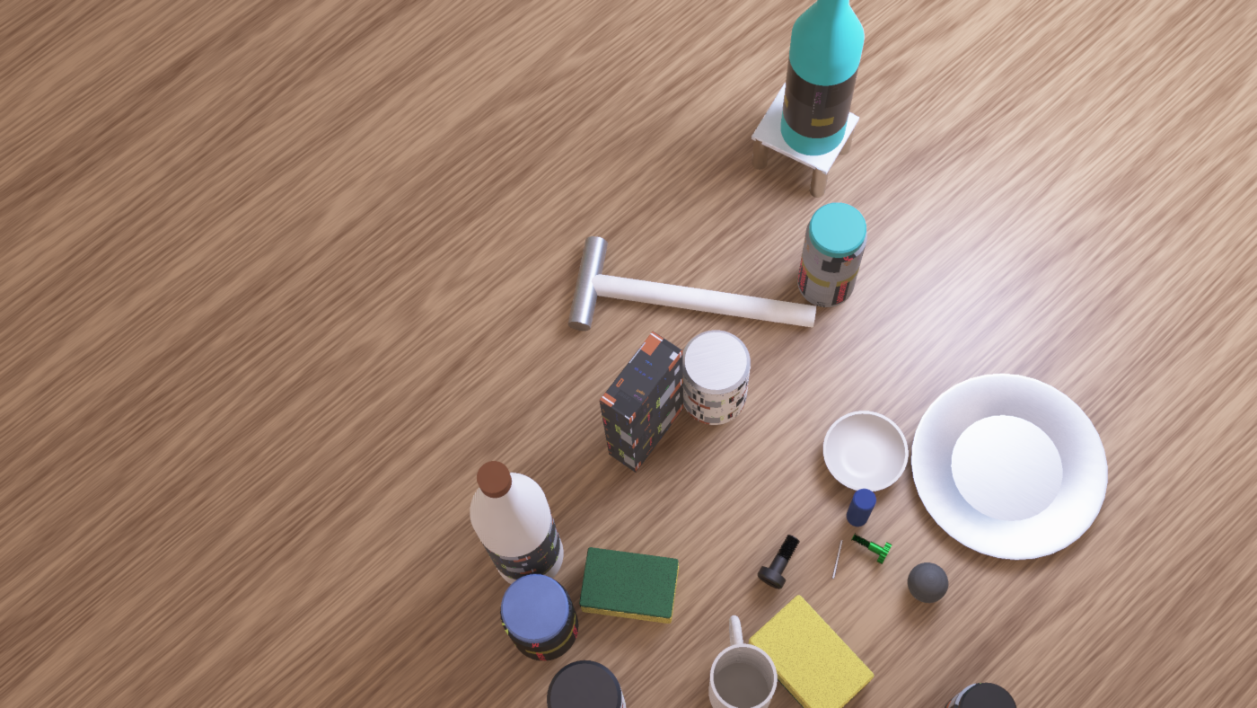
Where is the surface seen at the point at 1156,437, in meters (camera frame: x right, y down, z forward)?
(0.588, 0.092, 1.548)

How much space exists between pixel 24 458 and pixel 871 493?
956 millimetres

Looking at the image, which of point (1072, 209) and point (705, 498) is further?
point (1072, 209)

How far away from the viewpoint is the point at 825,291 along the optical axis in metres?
1.573

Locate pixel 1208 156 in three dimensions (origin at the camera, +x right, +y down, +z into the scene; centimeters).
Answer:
(69.7, -23.7, 167.2)

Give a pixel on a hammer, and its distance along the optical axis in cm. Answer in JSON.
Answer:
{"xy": [670, 296], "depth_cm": 160.7}

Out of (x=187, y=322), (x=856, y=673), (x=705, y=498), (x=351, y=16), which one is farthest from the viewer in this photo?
(x=351, y=16)

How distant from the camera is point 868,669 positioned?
1436 millimetres

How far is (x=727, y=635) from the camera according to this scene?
58.53 inches

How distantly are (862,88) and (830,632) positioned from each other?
68.3 cm

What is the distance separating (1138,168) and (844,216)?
1.390ft

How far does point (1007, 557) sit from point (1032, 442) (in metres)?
0.140

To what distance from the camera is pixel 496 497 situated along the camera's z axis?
125.6 centimetres

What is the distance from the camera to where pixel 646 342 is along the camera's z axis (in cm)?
141.6

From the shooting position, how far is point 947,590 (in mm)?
1495

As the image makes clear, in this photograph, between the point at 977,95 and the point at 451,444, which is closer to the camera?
the point at 451,444

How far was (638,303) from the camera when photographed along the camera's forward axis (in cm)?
163.2

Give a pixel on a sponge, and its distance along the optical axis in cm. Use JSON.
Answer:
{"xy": [629, 585], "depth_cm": 147.4}

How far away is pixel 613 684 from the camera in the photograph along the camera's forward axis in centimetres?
136.5
